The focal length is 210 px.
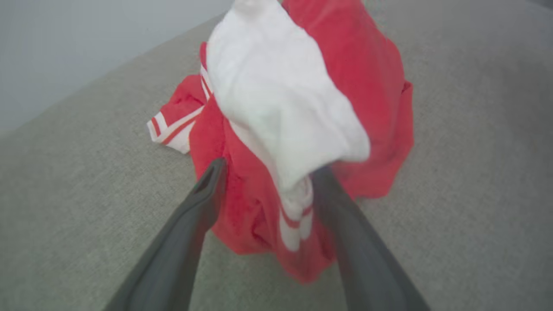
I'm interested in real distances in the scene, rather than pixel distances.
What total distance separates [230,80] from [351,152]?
64 mm

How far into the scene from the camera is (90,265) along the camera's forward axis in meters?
0.127

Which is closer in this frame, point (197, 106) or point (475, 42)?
point (197, 106)

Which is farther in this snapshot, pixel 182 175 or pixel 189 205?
pixel 182 175

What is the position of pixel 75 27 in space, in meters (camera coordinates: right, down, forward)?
(-0.326, -0.202, 0.329)

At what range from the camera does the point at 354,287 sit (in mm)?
61

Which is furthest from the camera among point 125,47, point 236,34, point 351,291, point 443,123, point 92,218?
point 125,47

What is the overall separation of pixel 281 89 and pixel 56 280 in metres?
0.178

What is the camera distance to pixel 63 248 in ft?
0.438

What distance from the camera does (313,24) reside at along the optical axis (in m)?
0.106

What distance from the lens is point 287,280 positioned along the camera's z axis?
0.385ft

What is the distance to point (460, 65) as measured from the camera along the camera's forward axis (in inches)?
8.37

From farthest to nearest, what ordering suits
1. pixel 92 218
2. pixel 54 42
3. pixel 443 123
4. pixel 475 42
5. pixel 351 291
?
pixel 54 42
pixel 475 42
pixel 443 123
pixel 92 218
pixel 351 291

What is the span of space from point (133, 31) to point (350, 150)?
19.26 inches

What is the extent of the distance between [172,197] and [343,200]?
0.119 m

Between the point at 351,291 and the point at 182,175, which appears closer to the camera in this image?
the point at 351,291

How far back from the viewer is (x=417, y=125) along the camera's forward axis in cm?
17.2

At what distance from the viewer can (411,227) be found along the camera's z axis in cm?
13.2

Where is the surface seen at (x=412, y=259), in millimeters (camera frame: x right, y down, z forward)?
(83, 66, 123)

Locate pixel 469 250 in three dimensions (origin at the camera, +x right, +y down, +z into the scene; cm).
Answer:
(12.4, 6.3, 12.6)

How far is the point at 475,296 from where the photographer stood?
0.376ft

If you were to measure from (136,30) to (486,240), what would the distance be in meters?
0.559

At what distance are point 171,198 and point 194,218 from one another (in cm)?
8.8
